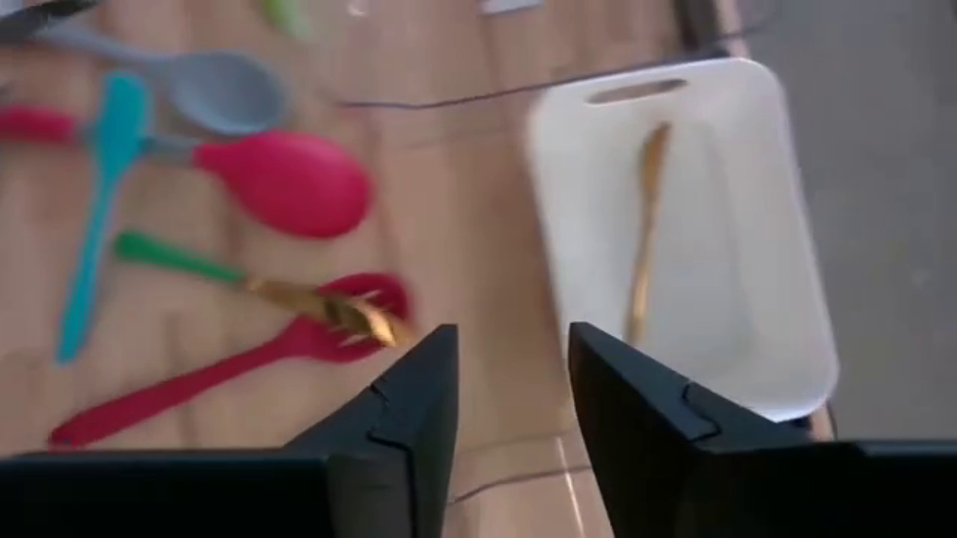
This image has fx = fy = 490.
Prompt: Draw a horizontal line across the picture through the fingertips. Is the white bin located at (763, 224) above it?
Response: Yes.

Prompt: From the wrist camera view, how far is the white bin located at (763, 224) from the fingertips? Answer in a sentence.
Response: The gap between the jaw tips and the white bin located at (763, 224) is about 0.259 m.

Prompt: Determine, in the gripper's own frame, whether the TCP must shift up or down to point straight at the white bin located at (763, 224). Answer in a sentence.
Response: In gripper coordinates, the vertical direction toward the white bin located at (763, 224) is down.

